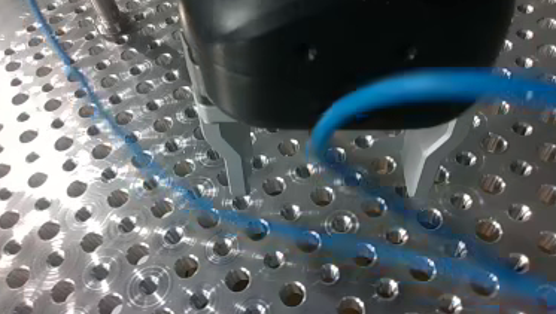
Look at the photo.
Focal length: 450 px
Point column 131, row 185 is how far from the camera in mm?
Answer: About 192mm
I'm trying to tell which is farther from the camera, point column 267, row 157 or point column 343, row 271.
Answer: Point column 267, row 157
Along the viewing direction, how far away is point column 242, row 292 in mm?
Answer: About 158mm
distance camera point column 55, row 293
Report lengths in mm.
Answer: About 169mm
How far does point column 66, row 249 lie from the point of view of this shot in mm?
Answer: About 178mm
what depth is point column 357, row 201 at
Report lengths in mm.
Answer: About 173mm
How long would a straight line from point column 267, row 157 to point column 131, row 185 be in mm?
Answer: About 58mm
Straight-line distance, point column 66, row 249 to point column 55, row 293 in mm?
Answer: About 17mm
